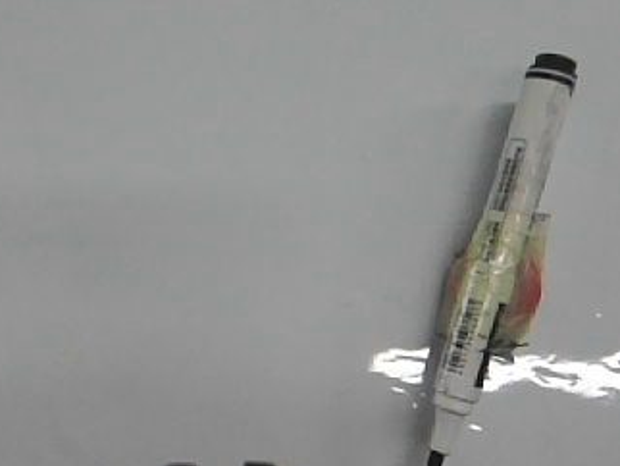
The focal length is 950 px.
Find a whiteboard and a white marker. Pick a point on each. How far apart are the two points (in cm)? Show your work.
Whiteboard: at (45, 172), depth ≈ 34.0 cm
White marker: at (501, 233), depth ≈ 29.7 cm
Difference in the image plane ≈ 15.2 cm
Depth difference = 34.0 - 29.7 = 4.3 cm
Distance = sqrt(difference in the image plane^2 + depth difference^2) = sqrt(15.2^2 + 4.3^2) = 15.8 cm
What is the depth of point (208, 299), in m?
0.332
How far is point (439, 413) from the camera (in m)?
0.300
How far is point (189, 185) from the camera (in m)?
0.334
